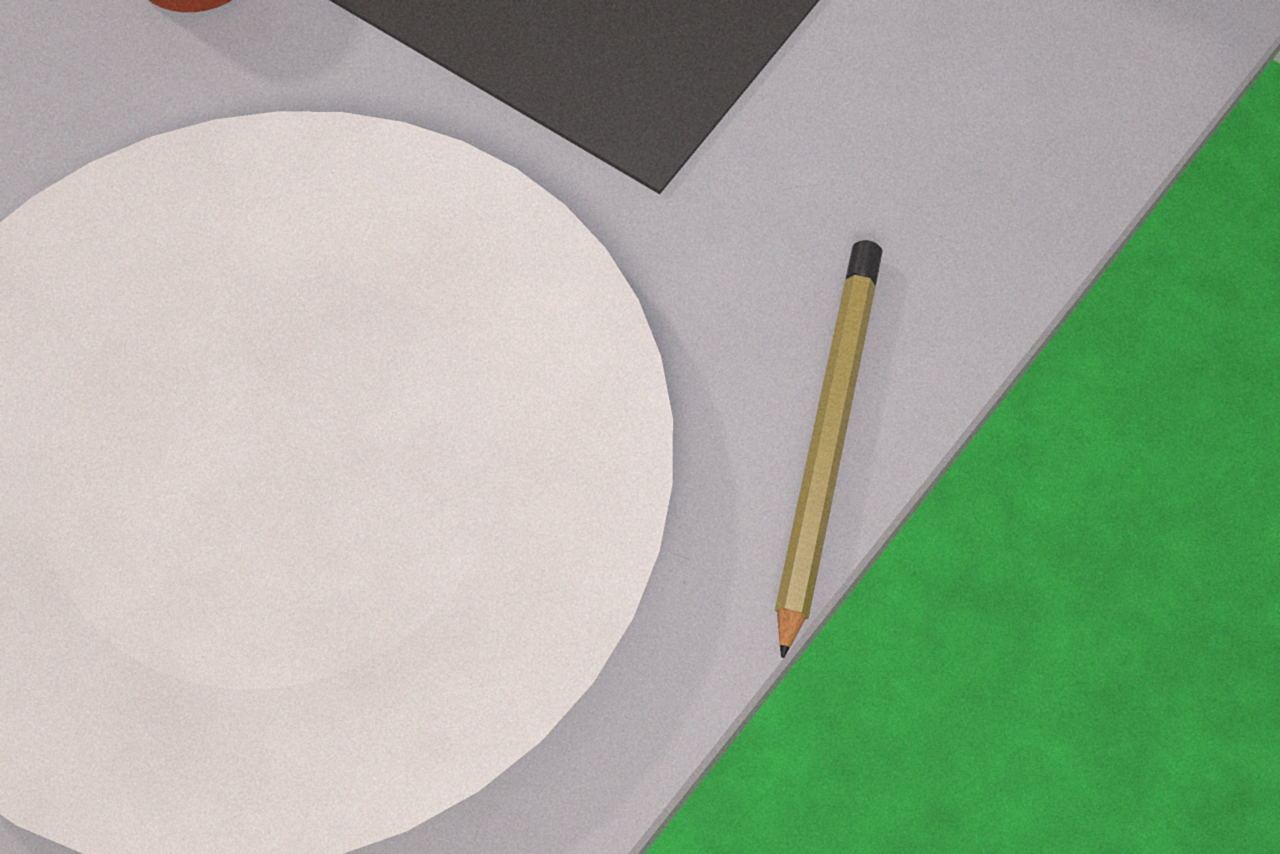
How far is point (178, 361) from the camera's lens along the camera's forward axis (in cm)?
45.2

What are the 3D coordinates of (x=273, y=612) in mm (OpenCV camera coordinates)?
(-112, 57, 417)

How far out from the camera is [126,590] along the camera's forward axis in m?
0.419

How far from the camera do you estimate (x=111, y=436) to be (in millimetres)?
441

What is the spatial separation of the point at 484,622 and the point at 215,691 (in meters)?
0.082

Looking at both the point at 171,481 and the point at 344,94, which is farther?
the point at 344,94

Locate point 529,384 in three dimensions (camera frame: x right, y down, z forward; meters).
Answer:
(-0.036, -0.014, 0.445)

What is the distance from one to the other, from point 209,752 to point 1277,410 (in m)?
1.341

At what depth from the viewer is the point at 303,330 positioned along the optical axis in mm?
457

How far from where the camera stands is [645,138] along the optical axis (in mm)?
492

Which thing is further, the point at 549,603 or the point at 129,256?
the point at 129,256

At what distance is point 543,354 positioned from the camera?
0.447 m

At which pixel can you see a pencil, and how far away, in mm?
[827,443], 434 mm

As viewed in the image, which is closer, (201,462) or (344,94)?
(201,462)

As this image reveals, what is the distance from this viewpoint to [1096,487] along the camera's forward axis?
142.1 centimetres

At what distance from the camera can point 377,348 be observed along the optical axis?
1.491ft

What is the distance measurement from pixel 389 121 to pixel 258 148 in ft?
0.152

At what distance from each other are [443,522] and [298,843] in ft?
0.346
